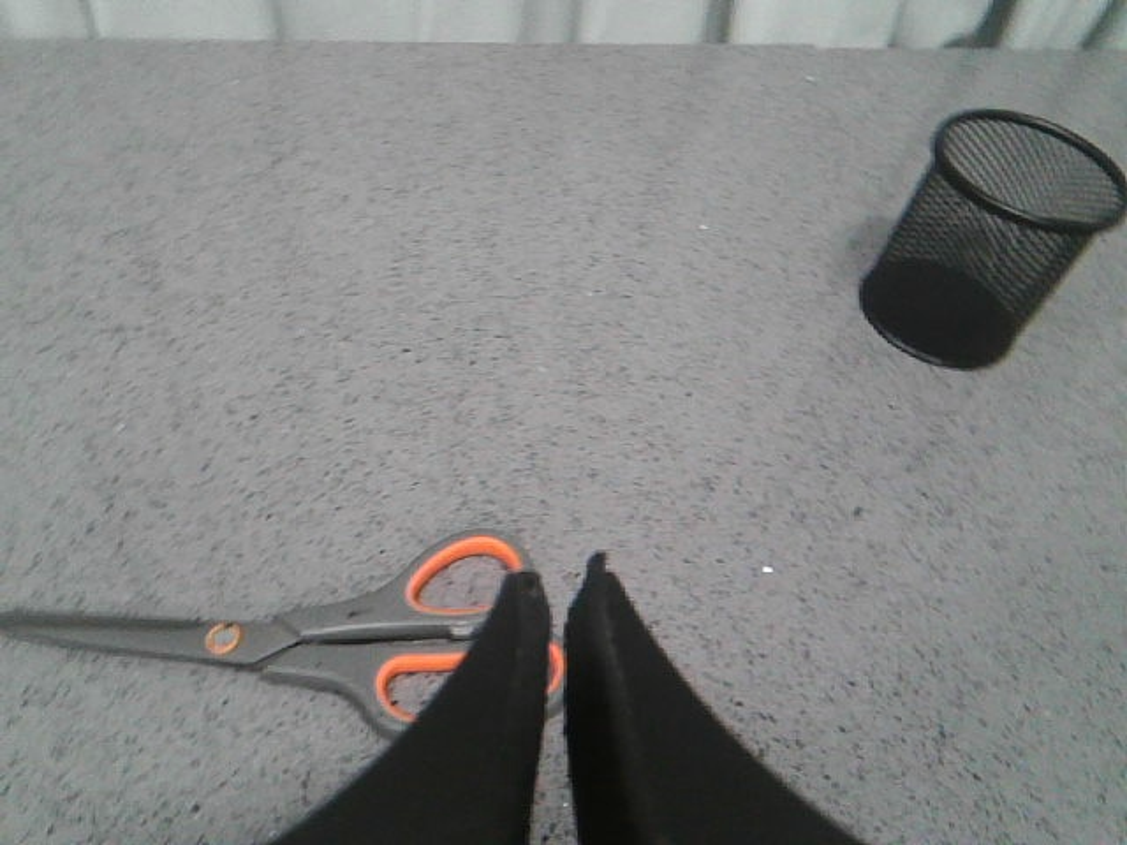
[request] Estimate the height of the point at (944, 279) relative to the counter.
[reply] around 4.6 cm
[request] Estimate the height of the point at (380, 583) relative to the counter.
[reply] around 0.0 cm
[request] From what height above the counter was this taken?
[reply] around 30.5 cm
